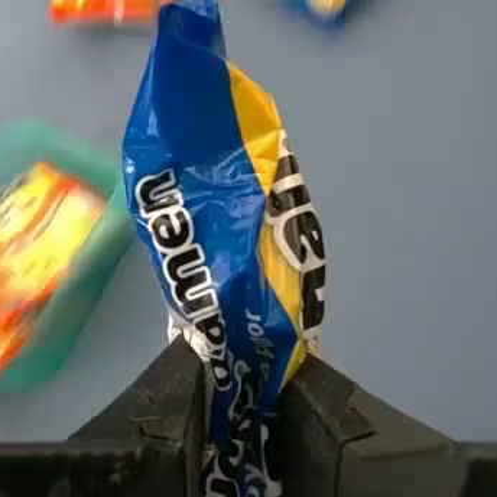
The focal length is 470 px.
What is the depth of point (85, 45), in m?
0.468
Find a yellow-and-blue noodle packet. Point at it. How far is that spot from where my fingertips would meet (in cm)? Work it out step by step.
Where the fingertips would meet: pixel (231, 346), depth ≈ 11.0 cm
Yellow-and-blue noodle packet: pixel (217, 192), depth ≈ 8.2 cm
Ahead = object depth - fingertip depth = 8.2 - 11.0 = -2.8 cm
Right of the fingertips ≈ -0.5 cm
Down from the fingertips ≈ -3.2 cm
Total distance = √(ahead² + right² + down²) = √((-2.8)² + (-0.5)² + (-3.2)²) = 4.3 cm
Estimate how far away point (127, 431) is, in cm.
6.1
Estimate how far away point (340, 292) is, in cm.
33.6
